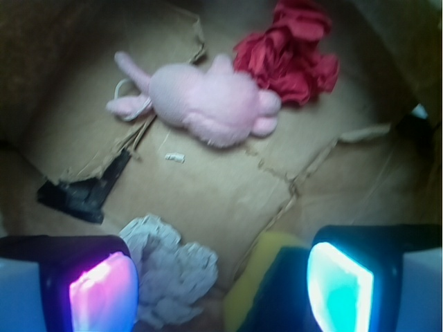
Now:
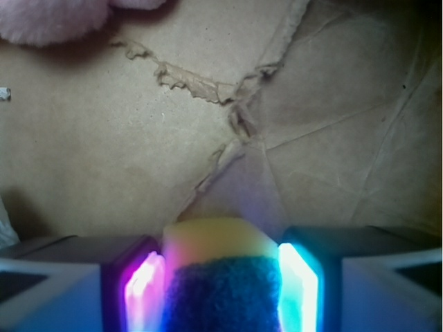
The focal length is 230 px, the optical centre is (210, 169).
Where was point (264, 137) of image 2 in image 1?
[304, 198]
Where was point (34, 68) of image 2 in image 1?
[199, 149]
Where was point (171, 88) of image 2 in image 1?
[264, 170]
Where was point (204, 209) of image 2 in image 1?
[271, 228]
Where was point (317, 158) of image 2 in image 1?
[327, 211]
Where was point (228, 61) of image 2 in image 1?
[291, 161]
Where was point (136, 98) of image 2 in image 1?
[247, 172]
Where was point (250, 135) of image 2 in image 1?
[298, 197]
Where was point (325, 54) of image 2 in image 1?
[337, 164]
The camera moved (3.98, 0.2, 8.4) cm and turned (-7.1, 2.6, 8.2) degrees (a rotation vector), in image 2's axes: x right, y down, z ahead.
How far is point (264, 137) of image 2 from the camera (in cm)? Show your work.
In image 1: (304, 198)
Lens distortion: small
Without the rotation = (304, 198) rotated by (7.1, -2.6, -8.2) degrees = (293, 157)
Disparity in x = 293 − 264 = 29 px
Pixels from centre = 293 − 210 = 83 px
Depth = (focal length × move right − pixels from centre × move ahead) ÷ disparity = (230 × 3.98 − 83 × 8.4) ÷ 29 = (915.4 − 697.2) ÷ 29 = 218.2 ÷ 29 = 7.5 cm
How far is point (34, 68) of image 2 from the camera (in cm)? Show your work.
In image 1: (199, 149)
Lens distortion: too large to triangulate
Depth by eye ≈ 6.9 cm
